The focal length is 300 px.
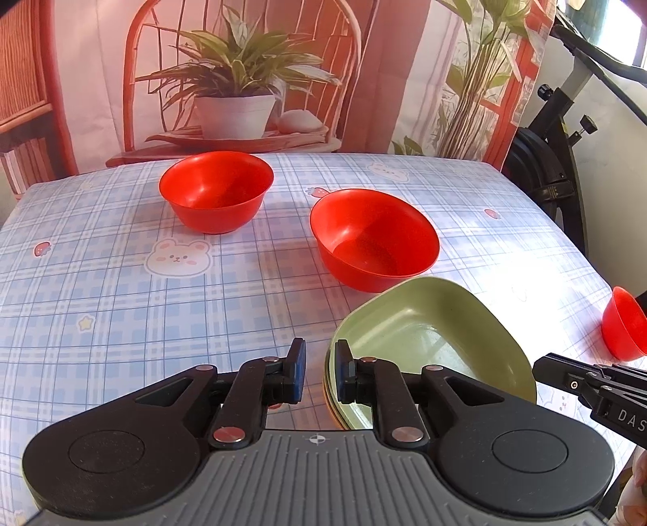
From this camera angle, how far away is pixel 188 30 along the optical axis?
0.303 metres

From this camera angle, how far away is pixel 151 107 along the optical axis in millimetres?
378

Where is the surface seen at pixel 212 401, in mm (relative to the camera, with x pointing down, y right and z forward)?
(38, -30, 80)

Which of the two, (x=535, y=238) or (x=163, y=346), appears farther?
(x=535, y=238)

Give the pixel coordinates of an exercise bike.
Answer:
[566, 133]

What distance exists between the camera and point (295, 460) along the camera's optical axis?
5.2cm

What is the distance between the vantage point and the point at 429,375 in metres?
0.086

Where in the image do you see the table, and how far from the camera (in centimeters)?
(100, 303), 20.3 centimeters

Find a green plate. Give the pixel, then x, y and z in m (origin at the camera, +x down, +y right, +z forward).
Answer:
(436, 336), at (0.048, 0.089, 0.210)

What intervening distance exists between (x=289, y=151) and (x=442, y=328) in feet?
1.404

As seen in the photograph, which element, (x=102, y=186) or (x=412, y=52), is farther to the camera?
(x=412, y=52)

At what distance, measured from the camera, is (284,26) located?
34.2cm

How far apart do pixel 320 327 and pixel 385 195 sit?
0.445 feet

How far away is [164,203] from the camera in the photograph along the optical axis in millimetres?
298

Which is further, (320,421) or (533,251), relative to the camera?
(533,251)

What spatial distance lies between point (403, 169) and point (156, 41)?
16.73 inches

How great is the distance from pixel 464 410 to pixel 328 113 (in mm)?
530

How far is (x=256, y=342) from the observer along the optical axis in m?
0.205

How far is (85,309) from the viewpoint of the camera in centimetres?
19.6

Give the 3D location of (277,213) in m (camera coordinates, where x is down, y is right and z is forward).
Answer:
(-0.059, -0.041, 0.308)
